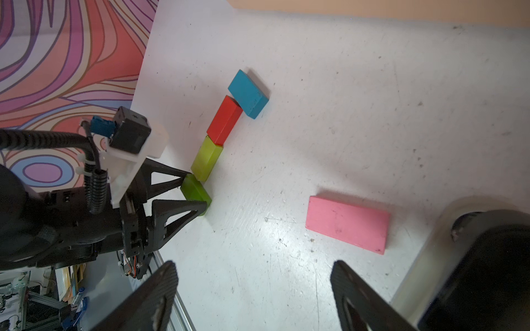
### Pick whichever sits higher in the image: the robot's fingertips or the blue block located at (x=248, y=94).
The blue block located at (x=248, y=94)

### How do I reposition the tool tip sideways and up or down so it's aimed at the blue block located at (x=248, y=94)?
Left by 0.014 m / up by 0.057 m

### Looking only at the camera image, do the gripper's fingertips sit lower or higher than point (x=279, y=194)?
Lower

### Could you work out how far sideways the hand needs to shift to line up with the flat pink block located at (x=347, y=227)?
Right by 0.073 m

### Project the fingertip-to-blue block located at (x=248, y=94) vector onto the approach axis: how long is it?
0.185 m

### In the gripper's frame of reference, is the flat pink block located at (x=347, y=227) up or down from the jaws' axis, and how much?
Down by 0.023 m

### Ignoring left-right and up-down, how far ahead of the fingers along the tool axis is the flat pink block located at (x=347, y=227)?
0.052 m

